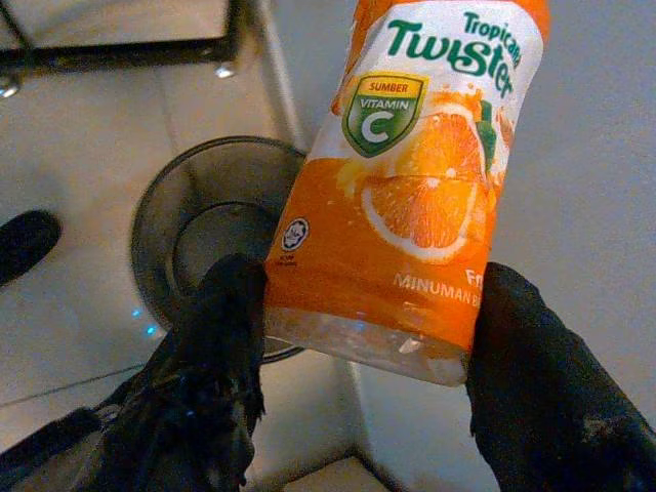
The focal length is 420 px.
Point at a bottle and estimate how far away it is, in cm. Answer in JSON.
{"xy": [376, 260], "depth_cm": 8.1}
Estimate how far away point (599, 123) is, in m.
0.217
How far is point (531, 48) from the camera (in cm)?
10.0
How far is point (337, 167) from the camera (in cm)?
9.3
